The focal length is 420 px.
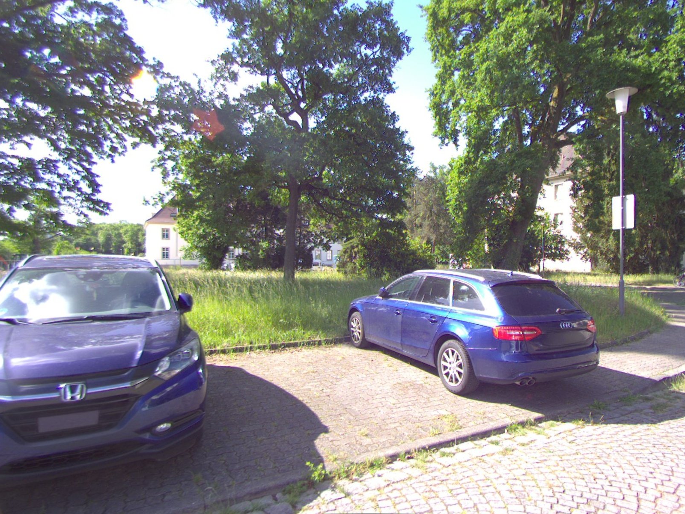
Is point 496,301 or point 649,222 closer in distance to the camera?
point 496,301

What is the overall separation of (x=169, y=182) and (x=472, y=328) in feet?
158

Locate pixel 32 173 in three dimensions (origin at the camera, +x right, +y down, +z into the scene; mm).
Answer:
(-16711, -4364, 24157)

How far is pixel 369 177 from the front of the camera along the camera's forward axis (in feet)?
78.5

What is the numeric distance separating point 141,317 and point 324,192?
847 inches

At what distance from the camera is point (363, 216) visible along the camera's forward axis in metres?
29.8

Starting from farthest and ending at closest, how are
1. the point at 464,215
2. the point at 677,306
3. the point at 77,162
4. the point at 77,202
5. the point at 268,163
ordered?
the point at 77,202
the point at 77,162
the point at 464,215
the point at 268,163
the point at 677,306

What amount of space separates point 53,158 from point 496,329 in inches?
1108

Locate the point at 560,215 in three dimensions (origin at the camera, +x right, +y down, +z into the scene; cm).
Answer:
(2675, -488, 4990)

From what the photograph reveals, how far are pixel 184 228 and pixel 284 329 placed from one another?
3966 cm

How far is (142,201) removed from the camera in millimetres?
48068

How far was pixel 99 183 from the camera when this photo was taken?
86.6 ft

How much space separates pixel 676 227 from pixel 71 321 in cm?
4110

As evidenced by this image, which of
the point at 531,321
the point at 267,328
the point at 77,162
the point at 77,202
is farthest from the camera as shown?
the point at 77,202

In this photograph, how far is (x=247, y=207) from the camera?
4737 cm

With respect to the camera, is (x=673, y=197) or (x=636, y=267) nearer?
(x=673, y=197)

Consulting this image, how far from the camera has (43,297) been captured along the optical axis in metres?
5.19

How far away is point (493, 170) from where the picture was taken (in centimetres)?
1981

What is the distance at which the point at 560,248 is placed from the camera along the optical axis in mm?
41765

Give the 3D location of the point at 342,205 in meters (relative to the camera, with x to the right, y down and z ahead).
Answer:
(0.03, -3.36, 28.99)

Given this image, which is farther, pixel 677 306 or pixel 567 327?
pixel 677 306

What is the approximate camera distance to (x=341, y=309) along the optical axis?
9.95 meters

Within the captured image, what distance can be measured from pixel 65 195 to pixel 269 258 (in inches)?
794
